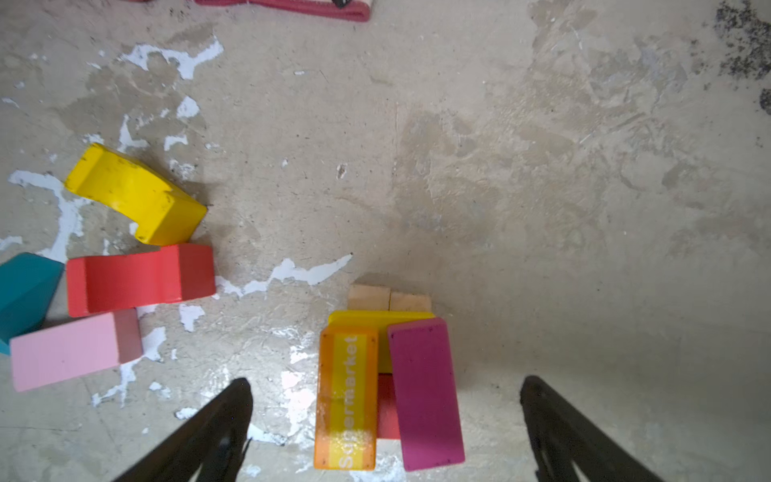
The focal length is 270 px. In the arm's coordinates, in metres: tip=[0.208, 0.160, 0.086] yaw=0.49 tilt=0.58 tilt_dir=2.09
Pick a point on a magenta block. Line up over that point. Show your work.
Magenta block: pixel (419, 340)
Where the gripper would land: (383, 362)
Gap right in the image ≈ 0.017 m
Gap up in the image ≈ 0.010 m
Image right, in the arm's axes = (cos(yaw), sin(yaw)) = (cos(0.49), sin(0.49)) = (0.882, 0.471)
Image up, in the arm's axes = (-sin(yaw), cos(yaw)) = (-0.471, 0.882)
Move = gap right × image right + gap up × image up = 0.017 × (0.882, 0.471) + 0.010 × (-0.471, 0.882) = (0.010, 0.017) m
Target = tip + move = (0.208, 0.160) + (0.010, 0.017) = (0.218, 0.177) m
Distance to move = √(0.010² + 0.017²) = 0.01972 m
Already lined up (within 0.02 m)? 0.01972 < 0.02, so yes
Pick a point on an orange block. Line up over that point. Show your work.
Orange block: pixel (346, 402)
Where the gripper would land: (383, 362)
Gap right in the image ≈ -0.017 m
Gap up in the image ≈ -0.015 m
Image right, in the arm's axes = (cos(yaw), sin(yaw)) = (cos(0.49), sin(0.49)) = (0.882, 0.471)
Image up, in the arm's axes = (-sin(yaw), cos(yaw)) = (-0.471, 0.882)
Move = gap right × image right + gap up × image up = -0.017 × (0.882, 0.471) + (-0.015) × (-0.471, 0.882) = (-0.008, -0.021) m
Target = tip + move = (0.208, 0.160) + (-0.008, -0.021) = (0.200, 0.139) m
Distance to move = √((-0.008)² + (-0.021)²) = 0.022 m
Already lined up (within 0.02 m)? 0.022 ≥ 0.02, so no
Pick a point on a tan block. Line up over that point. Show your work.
Tan block: pixel (370, 298)
Where the gripper would land: (383, 362)
Gap right in the image ≈ -0.008 m
Gap up in the image ≈ 0.026 m
Image right, in the arm's axes = (cos(yaw), sin(yaw)) = (cos(0.49), sin(0.49)) = (0.882, 0.471)
Image up, in the arm's axes = (-sin(yaw), cos(yaw)) = (-0.471, 0.882)
Move = gap right × image right + gap up × image up = -0.008 × (0.882, 0.471) + 0.026 × (-0.471, 0.882) = (-0.019, 0.019) m
Target = tip + move = (0.208, 0.160) + (-0.019, 0.019) = (0.189, 0.179) m
Distance to move = √((-0.019)² + 0.019²) = 0.027 m
Already lined up (within 0.02 m)? 0.027 ≥ 0.02, so no
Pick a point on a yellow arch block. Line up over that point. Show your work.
Yellow arch block: pixel (108, 178)
Where the gripper would land: (383, 362)
Gap right in the image ≈ -0.160 m
Gap up in the image ≈ 0.092 m
Image right, in the arm's axes = (cos(yaw), sin(yaw)) = (cos(0.49), sin(0.49)) = (0.882, 0.471)
Image up, in the arm's axes = (-sin(yaw), cos(yaw)) = (-0.471, 0.882)
Move = gap right × image right + gap up × image up = -0.160 × (0.882, 0.471) + 0.092 × (-0.471, 0.882) = (-0.184, 0.006) m
Target = tip + move = (0.208, 0.160) + (-0.184, 0.006) = (0.024, 0.166) m
Distance to move = √((-0.184)² + 0.006²) = 0.184 m
Already lined up (within 0.02 m)? 0.184 ≥ 0.02, so no
